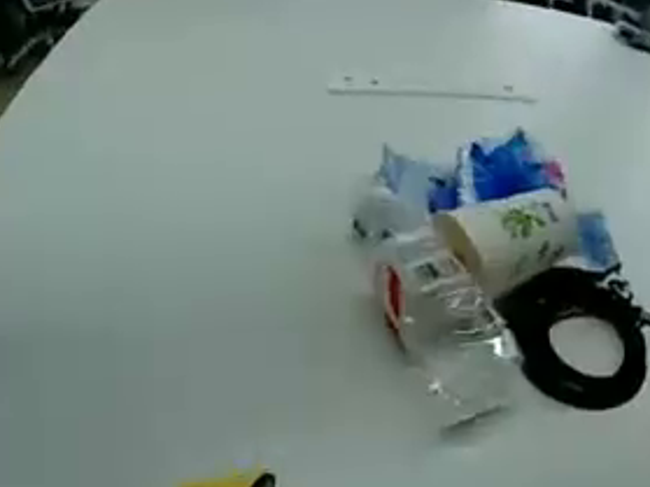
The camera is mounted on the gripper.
(1) So how far away from us is the surface at (238,306) in this picture? Use a full sentence.
Solution: The surface at (238,306) appears at a camera distance of 0.337 m.
(2) How far off is the surface at (606,366) from whoever took this picture? Use a full sentence.
Solution: The surface at (606,366) appears at a camera distance of 0.298 m.
(3) Which is more close to camera, the surface at (341,450) or the surface at (390,52)? Use a full sentence.
Solution: Looking at the surface at (341,450) and the surface at (390,52), the camera sits closer to the surface at (341,450).
(4) Find the depth of the surface at (483,341). Use a full sentence.
Solution: In camera coordinates, the surface at (483,341) has a depth of 0.266 m.
(5) How far is the surface at (138,26) from where the picture was taken? Use a full sentence.
Solution: The estimated depth of the surface at (138,26) from the camera is 0.749 m.
(6) Estimate the distance between the camera and the surface at (178,54). Use a full sentence.
Solution: The camera sees the surface at (178,54) at a depth of 0.656 m.
(7) The surface at (178,54) and the surface at (238,306): distance? Use a full sentence.
Solution: Measured point to point, the surface at (178,54) and the surface at (238,306) are 0.470 m apart.
